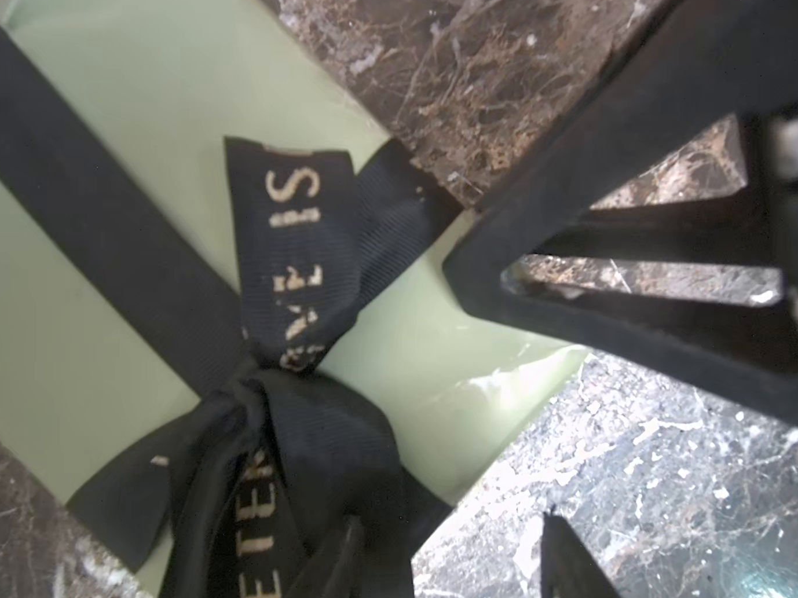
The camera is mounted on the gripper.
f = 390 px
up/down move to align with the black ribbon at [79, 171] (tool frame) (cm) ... 7.5 up
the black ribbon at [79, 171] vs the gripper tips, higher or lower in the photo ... higher
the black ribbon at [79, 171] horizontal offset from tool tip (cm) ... 9.3 left
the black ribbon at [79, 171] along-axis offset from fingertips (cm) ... 4.0
